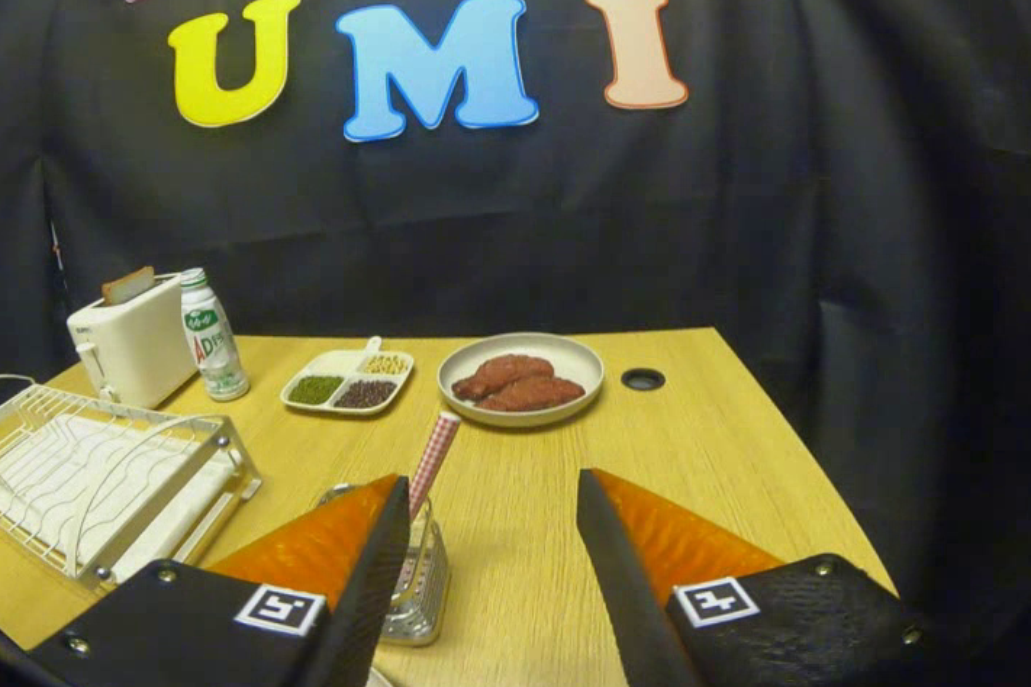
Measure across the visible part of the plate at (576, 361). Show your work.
Actual span ≈ 20.2 cm
Opposite edges: (438, 379), (602, 379)
Span in pixels = 602 - 438 = 164 px
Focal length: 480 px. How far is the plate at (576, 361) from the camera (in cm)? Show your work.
Depth = focal length × actual span / span in pixels = 480 × 20.2 / 164 = 59.1 cm
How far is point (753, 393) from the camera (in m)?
0.510
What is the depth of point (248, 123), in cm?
75.2
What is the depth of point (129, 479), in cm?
36.0
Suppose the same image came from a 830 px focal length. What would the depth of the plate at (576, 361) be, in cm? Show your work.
Depth = focal length × actual span / span in pixels = 830 × 20.2 / 164 = 102.2 cm
